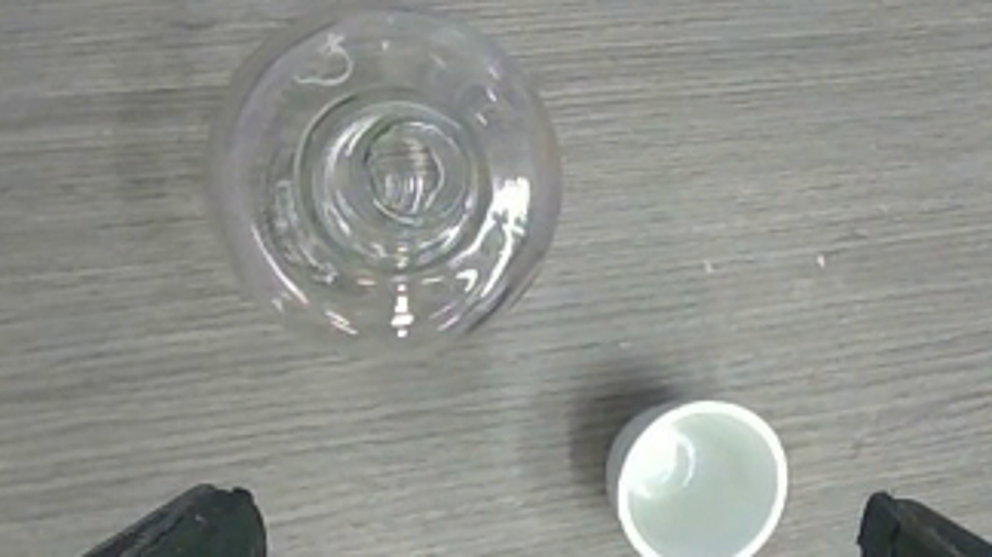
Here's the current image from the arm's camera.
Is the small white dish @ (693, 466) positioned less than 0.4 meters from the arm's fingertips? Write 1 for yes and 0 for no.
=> 1
